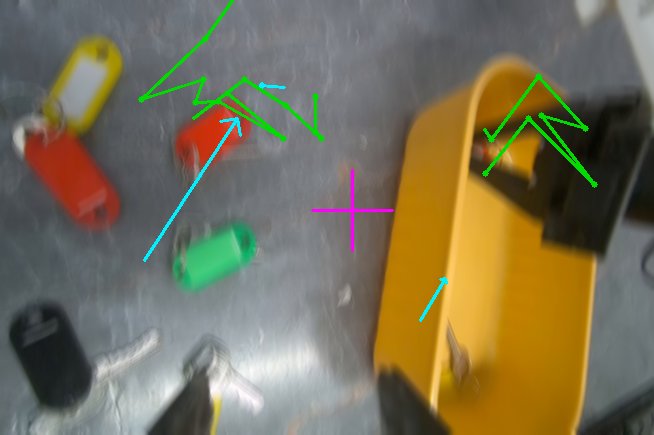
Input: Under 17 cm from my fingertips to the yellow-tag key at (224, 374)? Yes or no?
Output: yes
